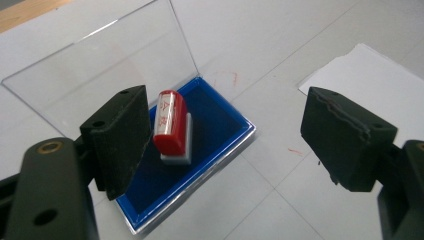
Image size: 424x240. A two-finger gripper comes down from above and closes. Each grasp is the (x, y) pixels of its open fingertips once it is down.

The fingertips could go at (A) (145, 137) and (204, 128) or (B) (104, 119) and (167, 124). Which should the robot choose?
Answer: A

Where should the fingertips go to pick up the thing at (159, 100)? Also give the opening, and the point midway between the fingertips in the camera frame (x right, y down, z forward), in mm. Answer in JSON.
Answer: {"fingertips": [[150, 131], [199, 129]], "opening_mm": 40, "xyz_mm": [-30, 9, 179]}

